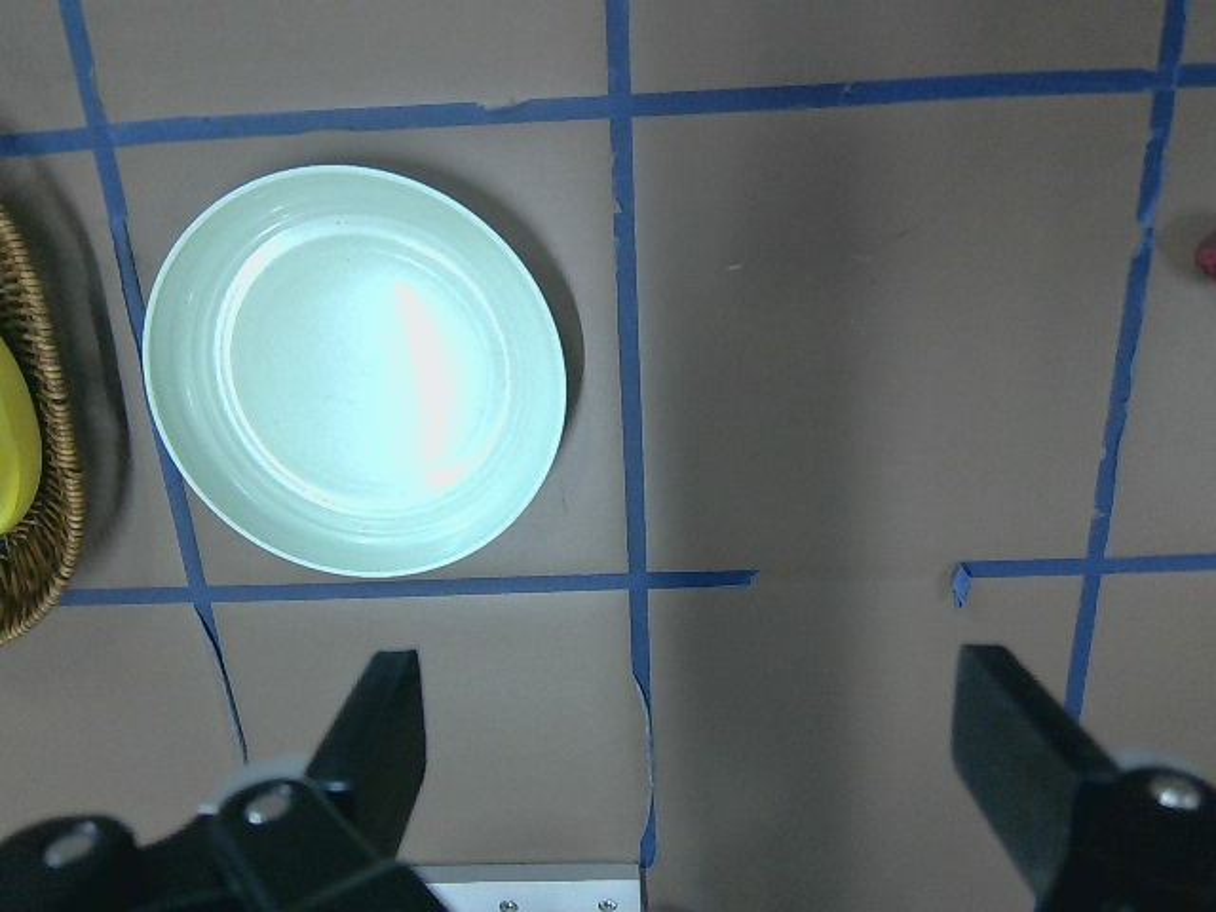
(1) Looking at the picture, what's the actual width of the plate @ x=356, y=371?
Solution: roughly 19.8 centimetres
